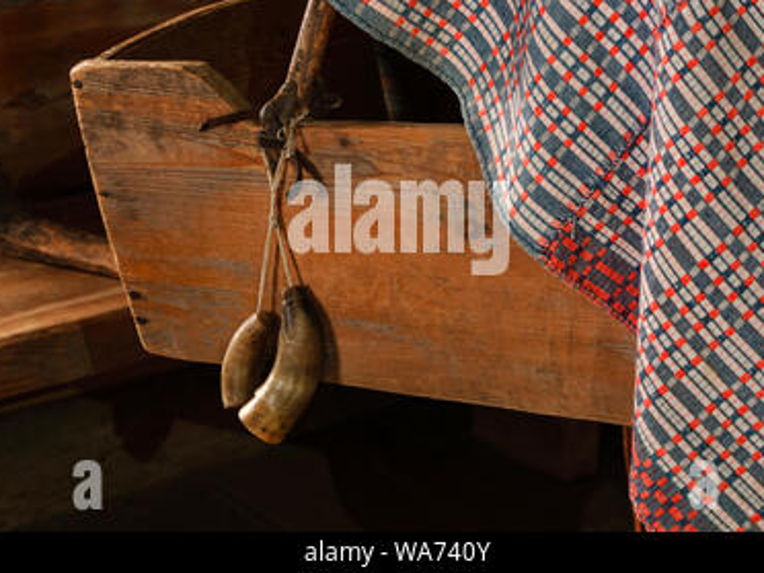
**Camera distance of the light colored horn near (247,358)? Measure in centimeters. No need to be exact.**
The depth of the light colored horn near (247,358) is 118 cm.

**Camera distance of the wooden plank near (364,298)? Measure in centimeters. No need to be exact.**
The depth of the wooden plank near (364,298) is 118 cm.

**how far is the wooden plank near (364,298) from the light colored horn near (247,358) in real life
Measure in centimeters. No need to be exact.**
A string stretched from the light colored horn near (247,358) to the wooden plank near (364,298) would measure 10 cm.

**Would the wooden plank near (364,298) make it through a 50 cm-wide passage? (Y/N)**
Y

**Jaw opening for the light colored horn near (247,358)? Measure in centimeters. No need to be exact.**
A gripper closing on the light colored horn near (247,358) needs an opening of about 3 cm.

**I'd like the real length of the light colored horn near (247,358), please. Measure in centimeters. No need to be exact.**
The longest visible dimension of the light colored horn near (247,358) is 8 cm.

